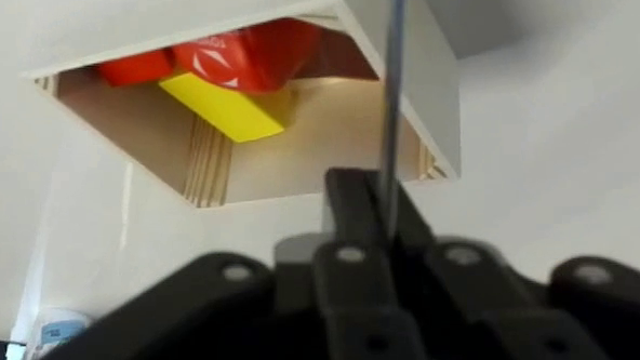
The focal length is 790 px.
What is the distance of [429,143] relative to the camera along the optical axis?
1.035ft

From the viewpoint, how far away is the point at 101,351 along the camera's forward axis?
100 mm

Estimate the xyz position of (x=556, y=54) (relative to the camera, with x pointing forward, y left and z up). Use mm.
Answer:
(367, -103, 56)

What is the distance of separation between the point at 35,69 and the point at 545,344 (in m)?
0.229

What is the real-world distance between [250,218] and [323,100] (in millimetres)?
201

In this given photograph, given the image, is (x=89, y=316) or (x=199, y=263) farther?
(x=89, y=316)

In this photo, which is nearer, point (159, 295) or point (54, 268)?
point (159, 295)

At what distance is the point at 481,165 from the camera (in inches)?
18.48

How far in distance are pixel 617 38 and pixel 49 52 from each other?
23.7 centimetres

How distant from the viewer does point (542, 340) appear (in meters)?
0.104

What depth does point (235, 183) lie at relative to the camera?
0.384m

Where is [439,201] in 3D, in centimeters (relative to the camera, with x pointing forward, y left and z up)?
(52.0, -7.4, -1.3)

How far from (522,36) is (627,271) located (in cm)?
24.2

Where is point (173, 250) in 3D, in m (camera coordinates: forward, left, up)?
(0.630, 0.118, -0.056)

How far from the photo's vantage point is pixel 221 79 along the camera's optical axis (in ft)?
0.962

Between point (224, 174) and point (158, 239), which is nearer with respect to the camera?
point (224, 174)

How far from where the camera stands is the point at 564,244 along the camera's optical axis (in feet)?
1.869

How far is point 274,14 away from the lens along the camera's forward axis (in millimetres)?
244

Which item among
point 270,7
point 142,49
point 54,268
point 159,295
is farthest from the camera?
point 54,268

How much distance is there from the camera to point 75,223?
58.9cm

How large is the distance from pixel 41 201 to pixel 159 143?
237 mm

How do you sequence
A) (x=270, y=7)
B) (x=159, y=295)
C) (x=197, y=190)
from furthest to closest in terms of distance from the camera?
(x=197, y=190), (x=270, y=7), (x=159, y=295)

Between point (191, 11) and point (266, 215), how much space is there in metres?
0.308
